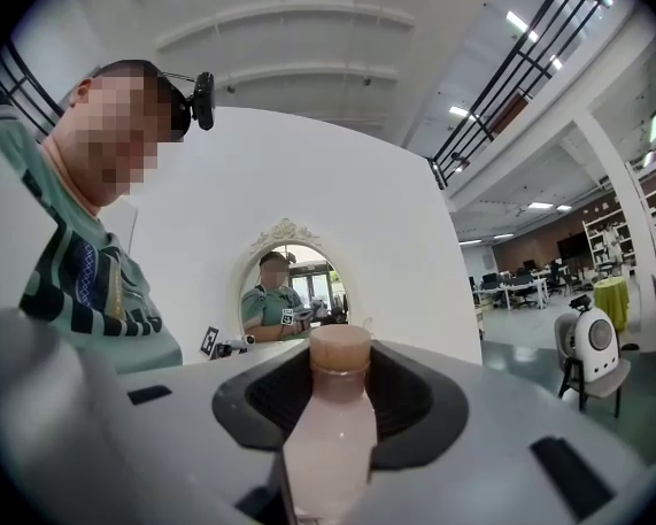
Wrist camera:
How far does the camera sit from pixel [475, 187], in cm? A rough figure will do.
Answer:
211 centimeters.
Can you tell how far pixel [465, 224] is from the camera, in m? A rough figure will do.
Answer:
3.74 meters.
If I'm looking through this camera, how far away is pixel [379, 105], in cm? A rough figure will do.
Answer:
357 centimeters.
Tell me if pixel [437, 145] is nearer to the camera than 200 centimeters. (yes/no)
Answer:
No.
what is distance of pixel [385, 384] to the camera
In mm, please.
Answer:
81 millimeters.
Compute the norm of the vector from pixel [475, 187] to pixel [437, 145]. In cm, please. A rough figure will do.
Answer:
305 centimeters.
